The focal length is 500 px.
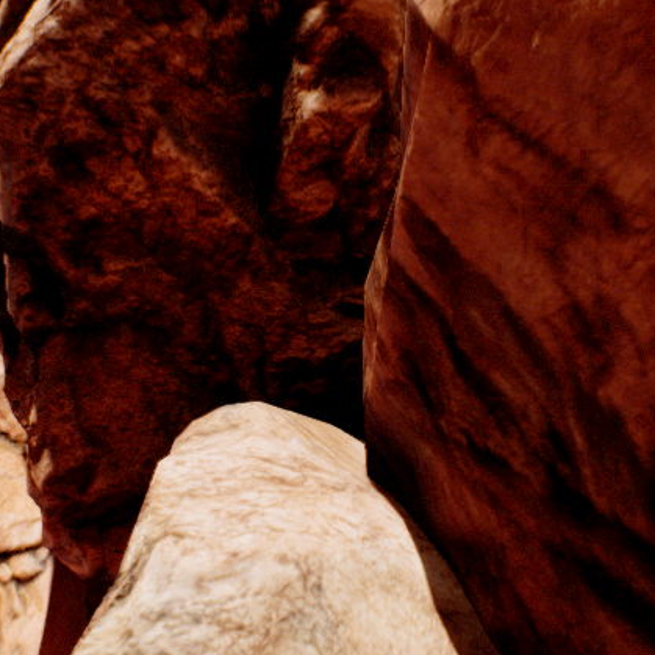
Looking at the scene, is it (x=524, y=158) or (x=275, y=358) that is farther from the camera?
(x=275, y=358)

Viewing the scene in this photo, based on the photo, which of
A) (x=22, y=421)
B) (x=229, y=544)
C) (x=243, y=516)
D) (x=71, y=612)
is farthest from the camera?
(x=22, y=421)

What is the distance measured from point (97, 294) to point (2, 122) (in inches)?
80.9

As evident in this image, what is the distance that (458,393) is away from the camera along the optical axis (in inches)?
140

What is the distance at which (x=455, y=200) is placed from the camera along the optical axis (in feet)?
9.90

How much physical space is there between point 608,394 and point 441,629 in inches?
82.4

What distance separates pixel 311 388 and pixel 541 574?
4.32 metres

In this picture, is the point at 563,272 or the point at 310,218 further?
the point at 310,218

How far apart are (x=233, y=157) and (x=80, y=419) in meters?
4.02

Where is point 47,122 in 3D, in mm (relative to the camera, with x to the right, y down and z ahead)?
(-2867, -2075, 4984)

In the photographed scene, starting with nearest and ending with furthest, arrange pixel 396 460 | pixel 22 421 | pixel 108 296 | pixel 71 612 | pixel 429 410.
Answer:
1. pixel 429 410
2. pixel 396 460
3. pixel 108 296
4. pixel 71 612
5. pixel 22 421

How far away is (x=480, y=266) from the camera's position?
3091 mm

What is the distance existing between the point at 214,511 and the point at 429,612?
1737mm

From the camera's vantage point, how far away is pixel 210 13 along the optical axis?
551cm

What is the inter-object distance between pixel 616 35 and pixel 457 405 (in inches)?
85.0

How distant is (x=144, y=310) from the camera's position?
6.45 m

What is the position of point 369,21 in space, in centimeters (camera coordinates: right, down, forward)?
(41, -328, 585)

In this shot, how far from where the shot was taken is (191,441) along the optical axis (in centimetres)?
475

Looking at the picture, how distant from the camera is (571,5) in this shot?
8.04 ft

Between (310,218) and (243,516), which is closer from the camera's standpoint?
(243,516)

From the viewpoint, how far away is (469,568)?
3926 millimetres

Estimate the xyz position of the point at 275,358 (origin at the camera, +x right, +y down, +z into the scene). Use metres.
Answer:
(-0.74, 0.46, 6.88)

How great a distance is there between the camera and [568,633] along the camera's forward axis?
331cm
